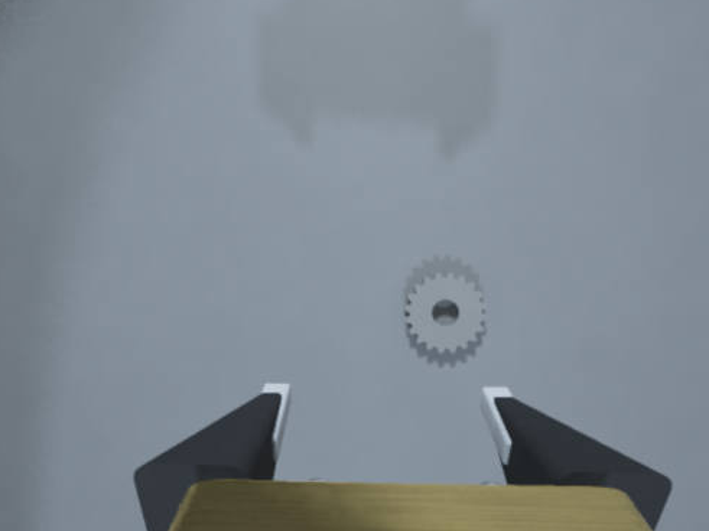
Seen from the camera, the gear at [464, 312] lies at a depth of twenty-three centimetres.
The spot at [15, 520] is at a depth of twenty-five centimetres.
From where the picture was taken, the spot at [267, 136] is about twenty-five centimetres away.
